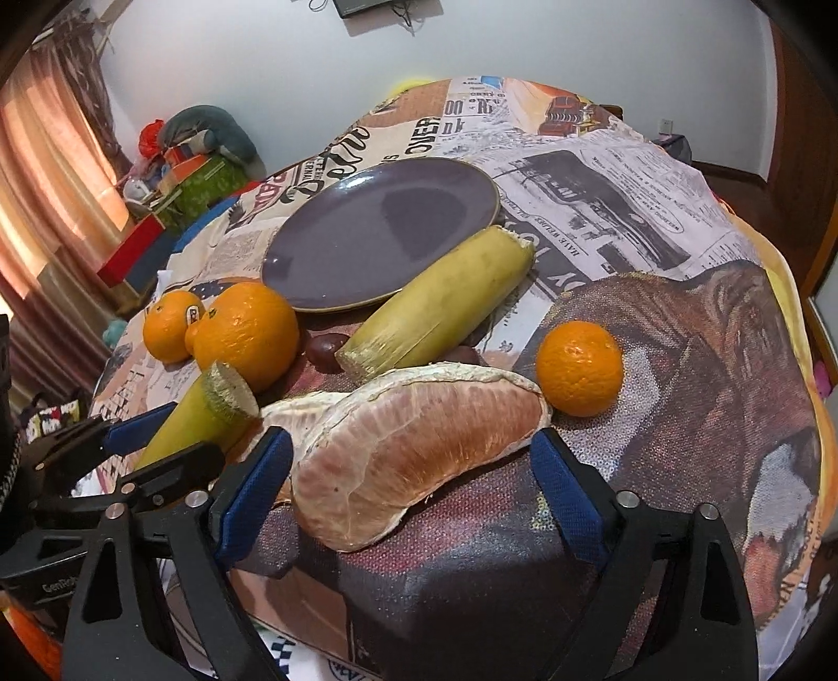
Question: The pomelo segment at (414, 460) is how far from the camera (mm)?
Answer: 100 mm

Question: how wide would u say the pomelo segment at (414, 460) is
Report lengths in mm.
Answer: 43 mm

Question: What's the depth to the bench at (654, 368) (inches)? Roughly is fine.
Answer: 5 in

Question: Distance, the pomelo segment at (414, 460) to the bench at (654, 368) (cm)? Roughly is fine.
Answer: 11 cm

